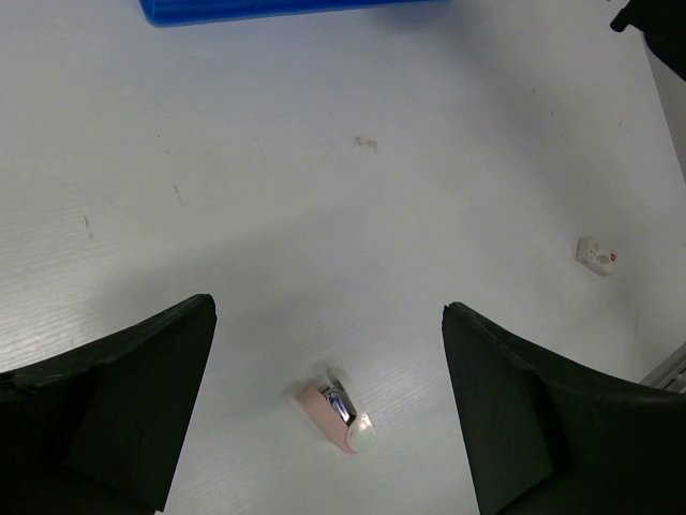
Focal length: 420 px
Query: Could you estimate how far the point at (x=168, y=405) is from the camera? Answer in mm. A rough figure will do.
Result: Approx. 113 mm
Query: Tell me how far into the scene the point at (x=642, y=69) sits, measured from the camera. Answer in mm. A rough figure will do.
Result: Approx. 629 mm
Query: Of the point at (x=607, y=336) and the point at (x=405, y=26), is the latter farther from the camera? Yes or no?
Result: No
